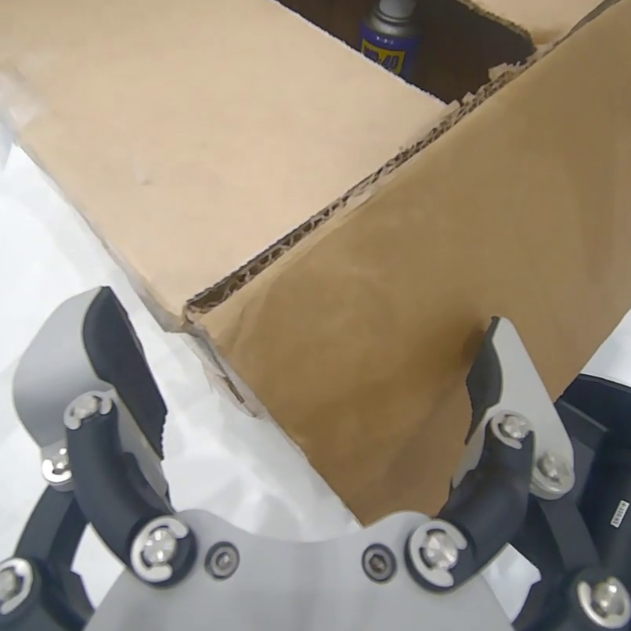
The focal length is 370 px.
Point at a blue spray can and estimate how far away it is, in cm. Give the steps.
Pixel: (387, 35)
Edges: (365, 20), (415, 28)
Apparent span = √((415 − 365)² + (28 − 20)²) = 51 px
Physical span ≈ 3.6 cm
Distance = focal length × physical span ÷ apparent span = 370 × 3.6 ÷ 51 = 26.1 cm
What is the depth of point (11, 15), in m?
0.14
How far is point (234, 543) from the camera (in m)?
0.06
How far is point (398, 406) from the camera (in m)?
0.12
